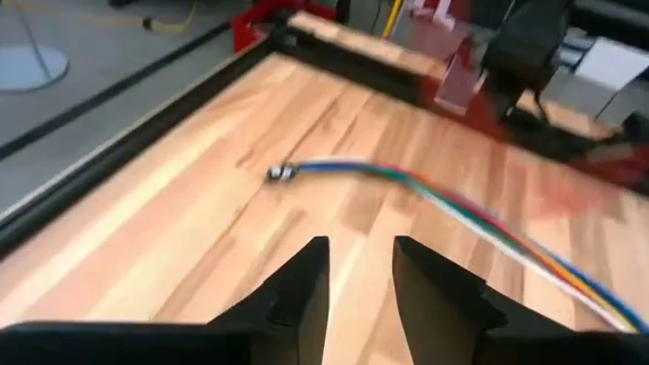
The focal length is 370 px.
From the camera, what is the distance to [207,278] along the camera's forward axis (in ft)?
1.088

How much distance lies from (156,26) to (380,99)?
7.446ft

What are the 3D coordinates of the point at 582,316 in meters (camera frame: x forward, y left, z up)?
(0.373, -0.263, -0.137)

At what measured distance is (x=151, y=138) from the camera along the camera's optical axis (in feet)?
1.428

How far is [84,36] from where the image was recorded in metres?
2.121

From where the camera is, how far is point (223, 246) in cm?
35.8

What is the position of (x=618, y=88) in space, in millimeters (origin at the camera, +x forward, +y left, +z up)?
(2795, -2214, 709)

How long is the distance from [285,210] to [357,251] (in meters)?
0.089

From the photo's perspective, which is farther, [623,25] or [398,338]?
[623,25]

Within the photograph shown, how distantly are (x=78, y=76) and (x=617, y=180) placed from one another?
7.186 ft

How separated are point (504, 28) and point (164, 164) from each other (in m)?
0.453

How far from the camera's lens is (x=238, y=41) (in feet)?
7.284

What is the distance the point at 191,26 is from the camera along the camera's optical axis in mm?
2428

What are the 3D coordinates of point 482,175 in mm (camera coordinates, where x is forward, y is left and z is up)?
(504, -215, 9)

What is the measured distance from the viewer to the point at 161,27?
234.2 centimetres

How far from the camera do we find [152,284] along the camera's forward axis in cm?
31.8

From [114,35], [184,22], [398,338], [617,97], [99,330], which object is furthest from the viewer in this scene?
[617,97]

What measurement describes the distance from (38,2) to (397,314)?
299.9 cm

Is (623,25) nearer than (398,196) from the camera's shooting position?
No

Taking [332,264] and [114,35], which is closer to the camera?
[332,264]

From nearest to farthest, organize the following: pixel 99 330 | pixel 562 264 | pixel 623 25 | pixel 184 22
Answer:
pixel 99 330
pixel 562 264
pixel 623 25
pixel 184 22

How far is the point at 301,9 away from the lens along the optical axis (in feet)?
8.314

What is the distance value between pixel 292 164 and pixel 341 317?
18.1cm
